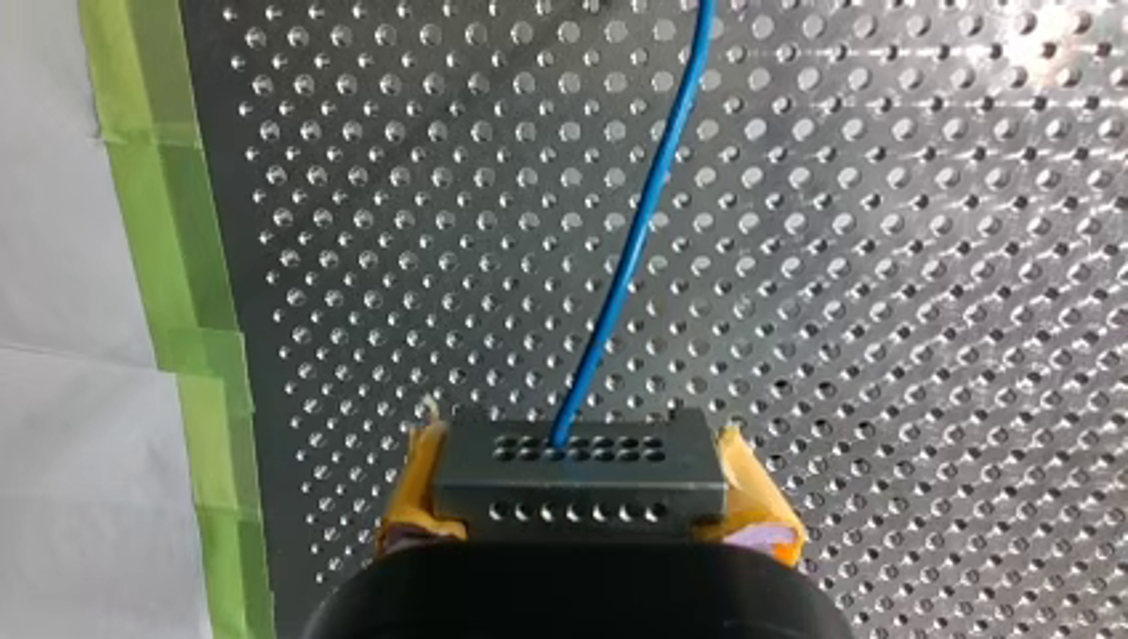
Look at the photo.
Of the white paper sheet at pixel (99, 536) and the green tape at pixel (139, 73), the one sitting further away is the white paper sheet.
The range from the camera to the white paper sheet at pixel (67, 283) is 41.9 centimeters.
